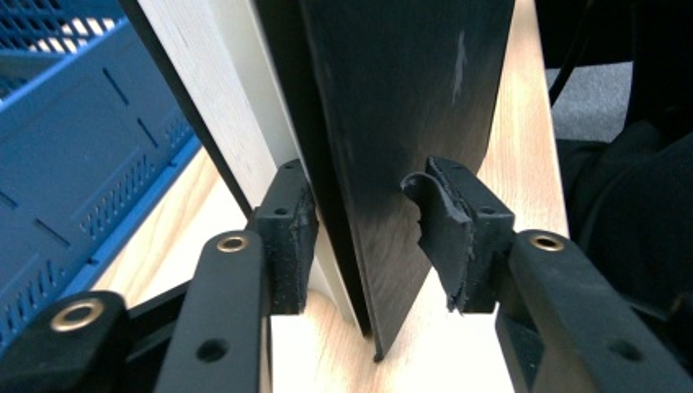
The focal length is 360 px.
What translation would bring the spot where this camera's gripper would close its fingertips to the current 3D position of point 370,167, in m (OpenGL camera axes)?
(-0.004, 0.009, 0.026)

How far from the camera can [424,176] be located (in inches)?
3.95

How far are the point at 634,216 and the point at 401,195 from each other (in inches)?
7.85

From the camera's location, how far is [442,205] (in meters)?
0.091

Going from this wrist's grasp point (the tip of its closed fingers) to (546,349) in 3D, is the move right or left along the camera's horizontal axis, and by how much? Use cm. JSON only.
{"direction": "right", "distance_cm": 2.2}

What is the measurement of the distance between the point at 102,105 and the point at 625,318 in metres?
0.246

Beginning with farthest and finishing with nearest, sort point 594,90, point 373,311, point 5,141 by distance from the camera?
1. point 594,90
2. point 5,141
3. point 373,311

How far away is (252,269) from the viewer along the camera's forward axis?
2.56 inches

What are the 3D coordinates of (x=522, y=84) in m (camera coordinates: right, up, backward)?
(0.137, 0.088, -0.275)

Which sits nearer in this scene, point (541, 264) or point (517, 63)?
point (541, 264)

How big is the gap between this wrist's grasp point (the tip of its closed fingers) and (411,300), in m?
0.077

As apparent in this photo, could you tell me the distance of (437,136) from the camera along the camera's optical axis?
0.126 meters

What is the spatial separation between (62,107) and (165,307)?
0.175 meters

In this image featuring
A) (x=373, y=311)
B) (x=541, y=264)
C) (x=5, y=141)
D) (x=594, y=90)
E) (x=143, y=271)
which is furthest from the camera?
(x=594, y=90)

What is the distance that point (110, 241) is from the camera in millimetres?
217

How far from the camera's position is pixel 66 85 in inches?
7.18

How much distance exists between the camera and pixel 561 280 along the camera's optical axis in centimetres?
6.2

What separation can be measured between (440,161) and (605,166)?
10.45 inches

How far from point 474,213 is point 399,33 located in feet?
0.145

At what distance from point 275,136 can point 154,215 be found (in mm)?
175

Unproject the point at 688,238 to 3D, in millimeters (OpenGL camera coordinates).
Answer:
(171, -21, -177)

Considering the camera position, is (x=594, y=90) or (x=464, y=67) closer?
(x=464, y=67)

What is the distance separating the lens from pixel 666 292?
0.183 meters

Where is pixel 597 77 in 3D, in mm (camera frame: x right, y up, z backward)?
(939, 446, -1318)

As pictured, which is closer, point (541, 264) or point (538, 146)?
point (541, 264)

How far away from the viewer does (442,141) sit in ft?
0.443

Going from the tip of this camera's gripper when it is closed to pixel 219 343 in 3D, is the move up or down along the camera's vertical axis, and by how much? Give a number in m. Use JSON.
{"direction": "down", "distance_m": 0.019}
